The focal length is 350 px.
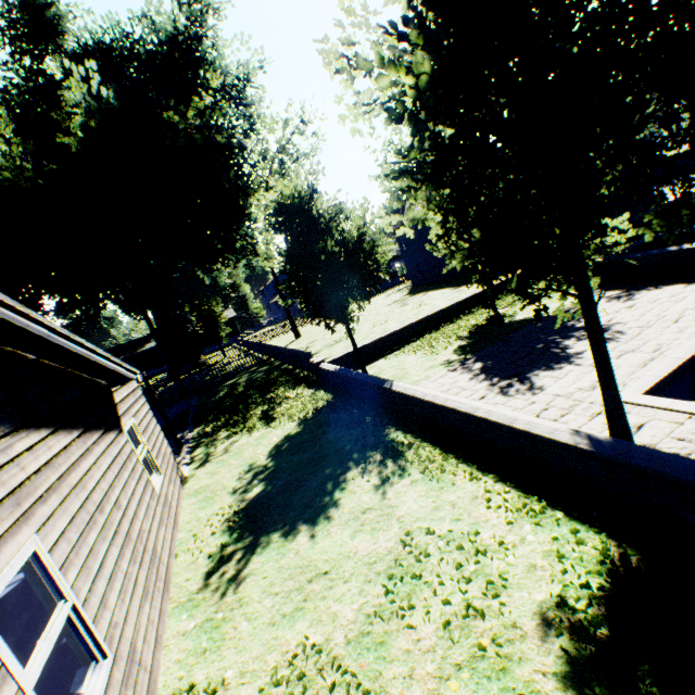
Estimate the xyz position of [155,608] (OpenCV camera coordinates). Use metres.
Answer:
(-2.79, 3.80, 5.06)

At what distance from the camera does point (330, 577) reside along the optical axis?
4.91m

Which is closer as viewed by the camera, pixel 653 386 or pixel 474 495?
pixel 474 495

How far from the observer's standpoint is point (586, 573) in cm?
370

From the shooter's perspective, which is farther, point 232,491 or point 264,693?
point 232,491

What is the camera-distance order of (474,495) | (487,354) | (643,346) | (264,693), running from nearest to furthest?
1. (264,693)
2. (474,495)
3. (643,346)
4. (487,354)

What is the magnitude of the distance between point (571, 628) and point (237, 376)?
24.0 meters

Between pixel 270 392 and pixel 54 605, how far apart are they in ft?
42.9

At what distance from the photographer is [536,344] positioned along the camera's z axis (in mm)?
10281

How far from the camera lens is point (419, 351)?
14039 mm

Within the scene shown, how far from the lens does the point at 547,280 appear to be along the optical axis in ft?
15.3

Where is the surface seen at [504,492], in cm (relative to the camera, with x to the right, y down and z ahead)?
(234, 217, 519)

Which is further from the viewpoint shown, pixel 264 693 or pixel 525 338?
pixel 525 338

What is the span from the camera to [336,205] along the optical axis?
12695 mm

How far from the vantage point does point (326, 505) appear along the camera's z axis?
654 centimetres

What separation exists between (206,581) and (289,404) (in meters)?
8.08

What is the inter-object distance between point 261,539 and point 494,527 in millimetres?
4021

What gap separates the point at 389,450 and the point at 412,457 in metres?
0.81

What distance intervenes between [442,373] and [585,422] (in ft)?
16.3

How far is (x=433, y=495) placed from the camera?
5727mm

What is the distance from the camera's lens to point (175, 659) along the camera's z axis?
4543 mm

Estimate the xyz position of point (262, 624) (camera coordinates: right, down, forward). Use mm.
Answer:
(-1120, 3646, 4566)

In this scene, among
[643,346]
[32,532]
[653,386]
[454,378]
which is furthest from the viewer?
[454,378]
